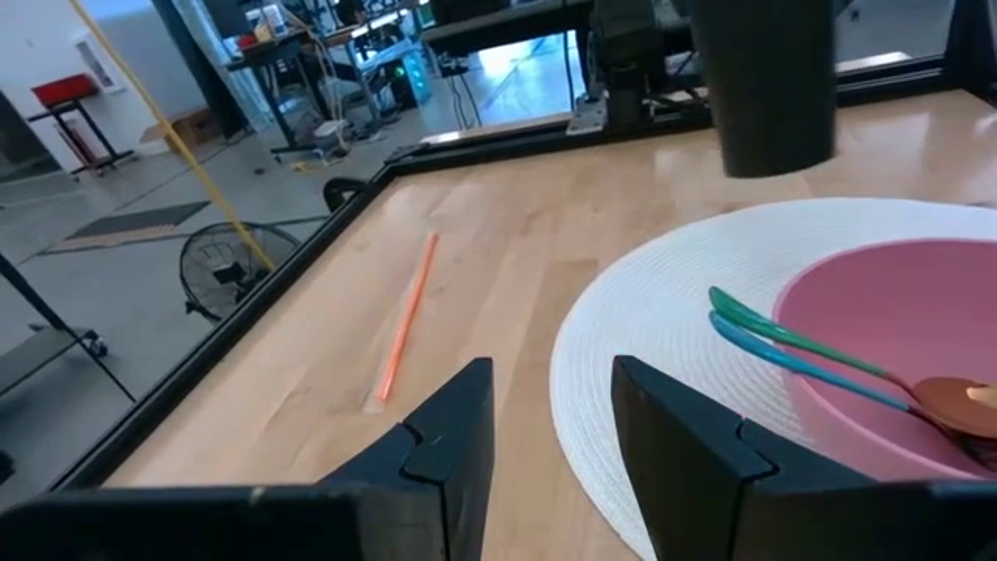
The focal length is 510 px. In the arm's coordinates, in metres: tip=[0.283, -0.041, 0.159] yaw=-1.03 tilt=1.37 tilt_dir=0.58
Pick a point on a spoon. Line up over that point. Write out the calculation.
Spoon: at (974, 444)
Where the gripper would land: below the picture
Offset right in the picture ≈ 0.172 m
Offset up in the picture ≈ 0.069 m
Picture right, in the arm's axes = (cos(yaw), sin(yaw)) = (cos(-1.03), sin(-1.03)) = (0.515, -0.857)
Picture up, in the arm's axes = (-sin(yaw), cos(yaw)) = (0.857, 0.515)
Move = offset right · picture right + offset up · picture up = 0.172 · (0.515, -0.857) + 0.069 · (0.857, 0.515) = (0.148, -0.112) m
New position = tip + move = (0.283, -0.041) + (0.148, -0.112) = (0.431, -0.153) m
Length of the move = √(0.148² + (-0.112)²) = 0.186 m
Already lined up (within 0.02 m)? 0.186 ≥ 0.02, so no
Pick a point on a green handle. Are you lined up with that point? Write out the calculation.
Green handle: at (739, 314)
Where the gripper would land: below the picture
Offset right in the picture ≈ 0.080 m
Offset up in the picture ≈ 0.098 m
Picture right, in the arm's axes = (cos(yaw), sin(yaw)) = (cos(-1.03), sin(-1.03)) = (0.515, -0.857)
Picture up, in the arm's axes = (-sin(yaw), cos(yaw)) = (0.857, 0.515)
Move = offset right · picture right + offset up · picture up = 0.080 · (0.515, -0.857) + 0.098 · (0.857, 0.515) = (0.125, -0.018) m
New position = tip + move = (0.283, -0.041) + (0.125, -0.018) = (0.408, -0.059) m
Length of the move = √(0.125² + (-0.018)²) = 0.126 m
Lined up (within 0.02 m)? 0.126 ≥ 0.02, so no
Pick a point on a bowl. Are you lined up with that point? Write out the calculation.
Bowl: at (894, 301)
Where the gripper would land: below the picture
Offset right in the picture ≈ 0.178 m
Offset up in the picture ≈ 0.138 m
Picture right, in the arm's axes = (cos(yaw), sin(yaw)) = (cos(-1.03), sin(-1.03)) = (0.515, -0.857)
Picture up, in the arm's axes = (-sin(yaw), cos(yaw)) = (0.857, 0.515)
Move = offset right · picture right + offset up · picture up = 0.178 · (0.515, -0.857) + 0.138 · (0.857, 0.515) = (0.210, -0.081) m
New position = tip + move = (0.283, -0.041) + (0.210, -0.081) = (0.493, -0.122) m
Length of the move = √(0.210² + (-0.081)²) = 0.225 m
Lined up (within 0.02 m)? 0.225 ≥ 0.02, so no
